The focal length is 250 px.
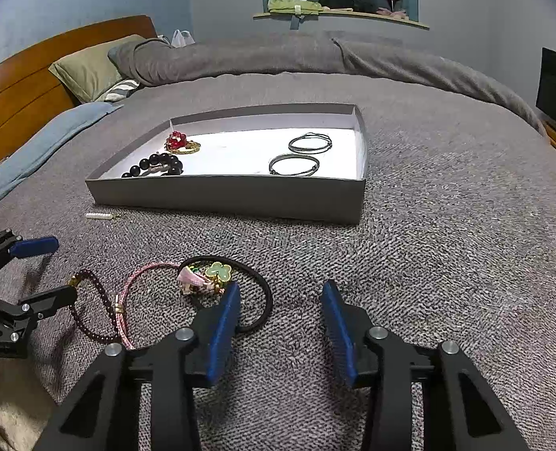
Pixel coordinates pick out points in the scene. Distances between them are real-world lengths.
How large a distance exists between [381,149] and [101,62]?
1374mm

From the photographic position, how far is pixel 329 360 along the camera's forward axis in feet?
0.38

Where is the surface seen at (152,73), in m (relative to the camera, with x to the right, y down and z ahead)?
(-0.576, -0.700, 0.854)

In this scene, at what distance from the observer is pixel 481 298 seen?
11.5cm

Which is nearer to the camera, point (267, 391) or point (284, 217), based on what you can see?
point (267, 391)

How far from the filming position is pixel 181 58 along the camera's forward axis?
2.743 ft

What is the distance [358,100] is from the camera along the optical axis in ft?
1.37

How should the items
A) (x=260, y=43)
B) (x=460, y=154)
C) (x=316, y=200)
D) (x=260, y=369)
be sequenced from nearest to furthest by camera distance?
(x=260, y=369) → (x=316, y=200) → (x=460, y=154) → (x=260, y=43)

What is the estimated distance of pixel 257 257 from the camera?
6.00 inches

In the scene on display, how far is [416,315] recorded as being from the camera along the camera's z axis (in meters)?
0.12

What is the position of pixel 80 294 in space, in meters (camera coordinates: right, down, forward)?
(-0.170, 0.058, 0.153)

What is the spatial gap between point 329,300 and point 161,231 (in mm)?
142

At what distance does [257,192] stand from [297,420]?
0.14 meters

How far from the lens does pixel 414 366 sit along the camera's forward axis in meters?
0.06

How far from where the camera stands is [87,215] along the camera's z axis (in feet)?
0.70

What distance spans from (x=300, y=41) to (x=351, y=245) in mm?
890

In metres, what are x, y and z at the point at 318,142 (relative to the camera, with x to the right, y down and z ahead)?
(0.047, -0.096, 0.270)

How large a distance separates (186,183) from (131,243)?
6.9cm

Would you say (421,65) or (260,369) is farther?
(421,65)

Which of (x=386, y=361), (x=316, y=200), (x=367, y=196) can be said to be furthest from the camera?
(x=367, y=196)

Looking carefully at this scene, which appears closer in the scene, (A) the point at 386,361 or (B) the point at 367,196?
(A) the point at 386,361

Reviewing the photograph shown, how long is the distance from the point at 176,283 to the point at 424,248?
165 millimetres

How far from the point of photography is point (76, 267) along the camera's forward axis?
165mm
